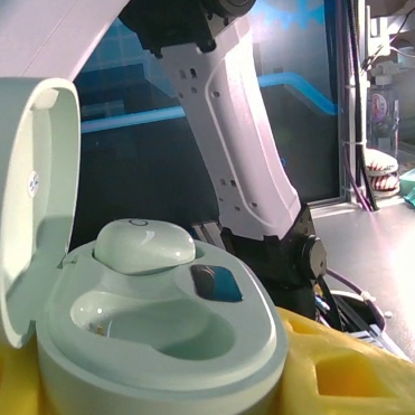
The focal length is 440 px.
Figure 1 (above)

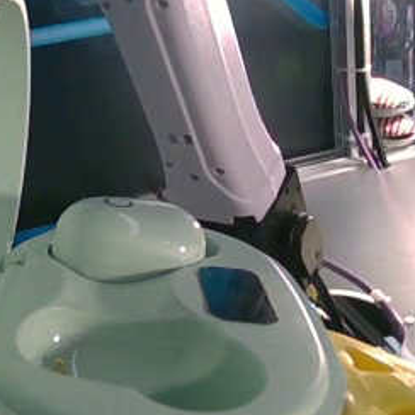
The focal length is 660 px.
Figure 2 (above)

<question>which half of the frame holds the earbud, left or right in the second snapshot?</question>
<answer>left</answer>
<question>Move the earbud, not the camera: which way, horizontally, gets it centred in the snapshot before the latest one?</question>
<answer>right</answer>
